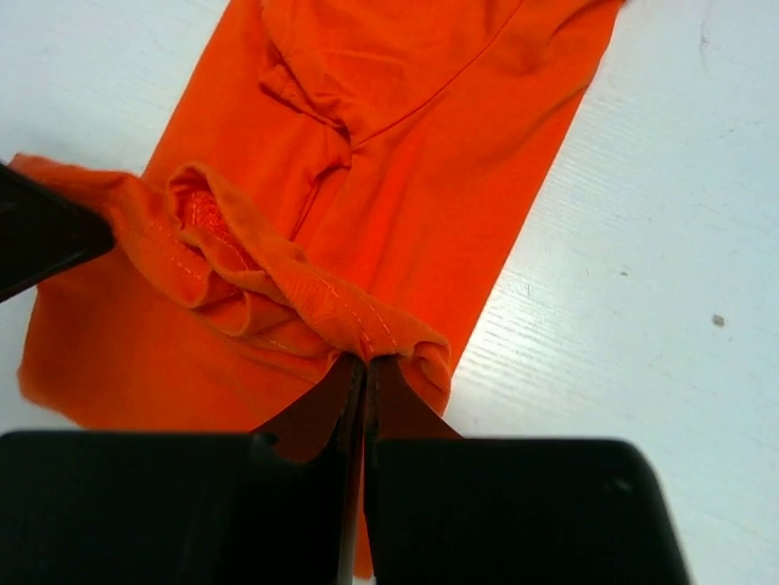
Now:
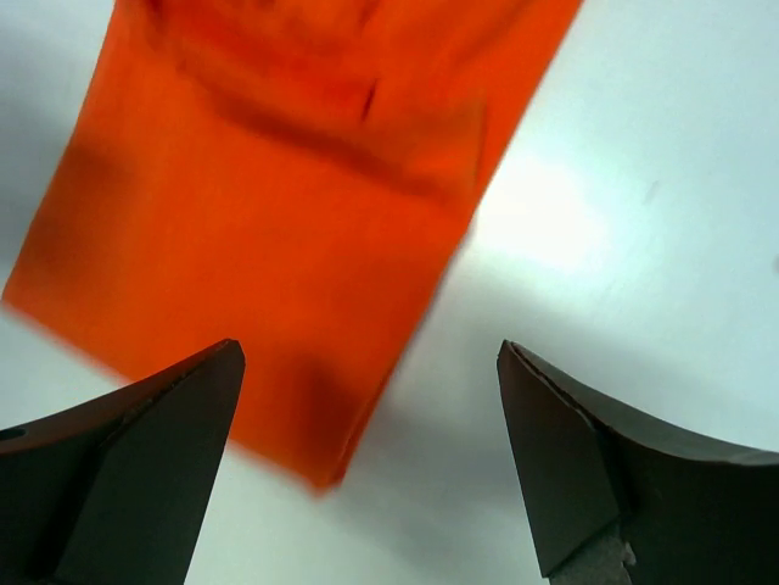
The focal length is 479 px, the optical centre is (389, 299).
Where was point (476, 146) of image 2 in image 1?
[493, 243]
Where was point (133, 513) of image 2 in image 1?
on the gripper
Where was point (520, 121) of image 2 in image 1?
[524, 224]
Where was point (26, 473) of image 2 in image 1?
on the gripper
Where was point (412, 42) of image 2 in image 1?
[439, 161]
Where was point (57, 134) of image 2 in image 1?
hidden
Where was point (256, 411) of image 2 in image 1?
hidden
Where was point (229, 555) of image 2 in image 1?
out of view
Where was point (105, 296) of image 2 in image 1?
[139, 372]
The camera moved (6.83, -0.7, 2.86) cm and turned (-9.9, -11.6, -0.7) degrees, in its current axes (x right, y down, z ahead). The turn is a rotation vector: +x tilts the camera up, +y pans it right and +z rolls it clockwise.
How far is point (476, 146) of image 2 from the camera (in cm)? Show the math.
In image 1: (493, 243)
Lens distortion: small
Without the rotation = (493, 243) rotated by (9.9, 11.6, 0.7) degrees = (609, 151)
Disparity in x = 609 - 476 = 133 px
Pixels from centre = 609 - 389 = 220 px
Depth = (focal length * move right - pixels from centre * move ahead) / disparity = (479 * 6.83 - 220 * 2.86) / 133 = (3271.57 - 629.2) / 133 = 2642.37 / 133 = 19.9 cm
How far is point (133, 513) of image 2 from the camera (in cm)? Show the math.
In image 1: it moves with the camera, so can't triangulate
Estimated depth ≈ 8.7 cm
